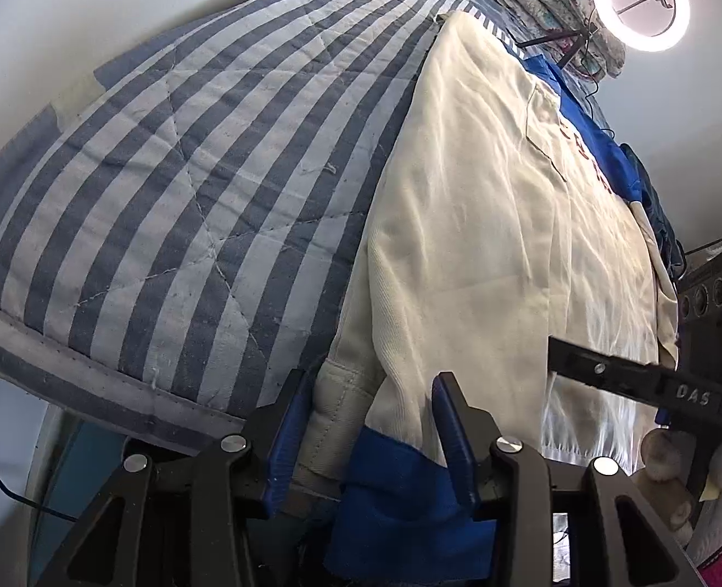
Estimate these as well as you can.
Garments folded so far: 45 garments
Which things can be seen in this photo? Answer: There is a cream garment with blue trim, a striped quilted cover, a glowing ring light and black gripper parts.
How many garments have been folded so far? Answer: 45 garments have been folded so far.
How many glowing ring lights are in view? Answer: There is one glowing ring light.
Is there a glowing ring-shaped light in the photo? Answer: Yes, there is.
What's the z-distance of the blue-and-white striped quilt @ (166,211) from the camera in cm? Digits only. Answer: 12.4
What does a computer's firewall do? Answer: It monitors network traffic and blocks connections that its rules don't allow.
